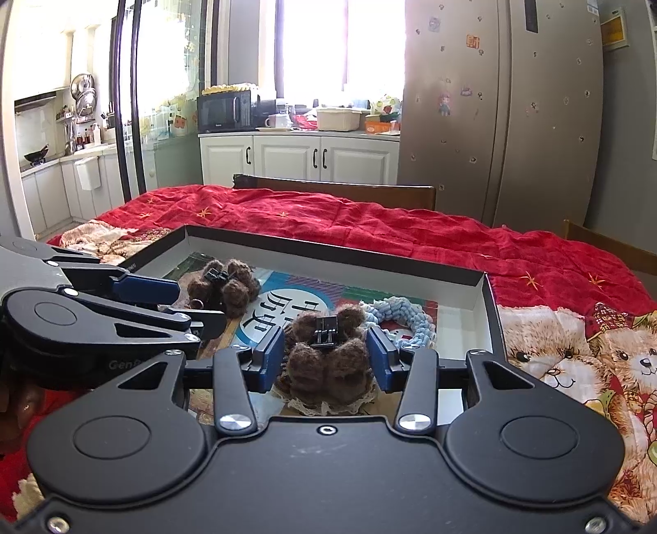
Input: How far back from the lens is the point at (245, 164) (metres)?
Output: 1.858 metres.
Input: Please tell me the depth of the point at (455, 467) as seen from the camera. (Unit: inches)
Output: 1.6 inches.
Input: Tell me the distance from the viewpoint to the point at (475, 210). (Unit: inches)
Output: 46.8 inches.
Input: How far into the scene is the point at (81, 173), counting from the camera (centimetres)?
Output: 209.3 centimetres.
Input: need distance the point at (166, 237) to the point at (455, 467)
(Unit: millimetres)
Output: 331 millimetres.
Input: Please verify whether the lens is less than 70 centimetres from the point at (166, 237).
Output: Yes.
